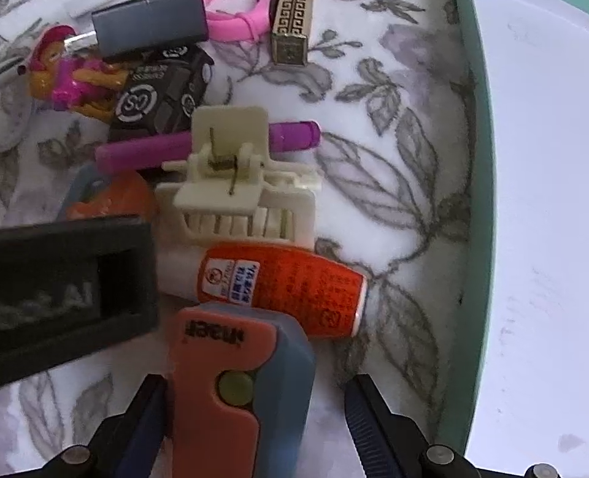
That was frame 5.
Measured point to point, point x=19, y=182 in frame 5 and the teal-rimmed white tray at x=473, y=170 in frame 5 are 21 cm apart.
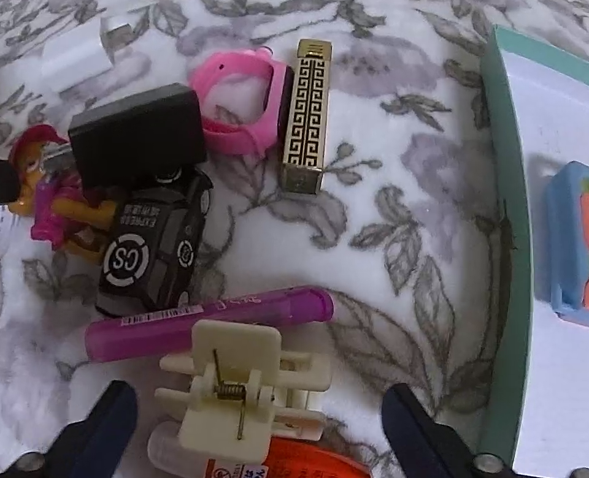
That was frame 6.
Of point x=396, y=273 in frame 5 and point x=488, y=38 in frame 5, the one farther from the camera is point x=488, y=38 in frame 5.
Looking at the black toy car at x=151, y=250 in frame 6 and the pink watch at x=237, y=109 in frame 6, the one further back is the pink watch.
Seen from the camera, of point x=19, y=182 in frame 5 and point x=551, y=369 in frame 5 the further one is point x=19, y=182 in frame 5.
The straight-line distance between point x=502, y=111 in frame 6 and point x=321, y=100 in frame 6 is 8 cm.
